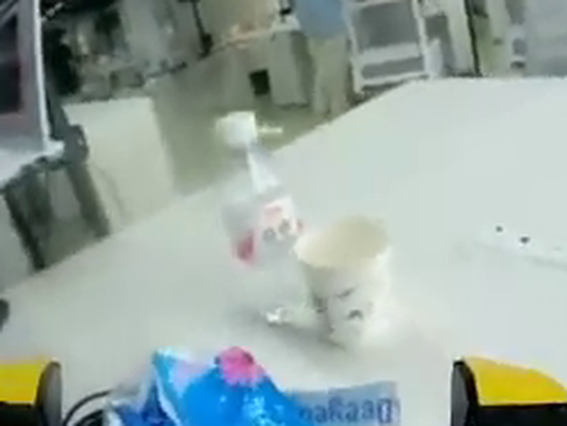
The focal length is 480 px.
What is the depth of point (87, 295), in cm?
52.6
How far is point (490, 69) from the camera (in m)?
3.921
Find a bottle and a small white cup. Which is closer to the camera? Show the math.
Bottle: pixel (260, 222), depth ≈ 36.0 cm
Small white cup: pixel (363, 301), depth ≈ 31.6 cm
Depths: 31.6 < 36.0
Closer to the camera: small white cup
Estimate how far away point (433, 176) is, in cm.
57.7
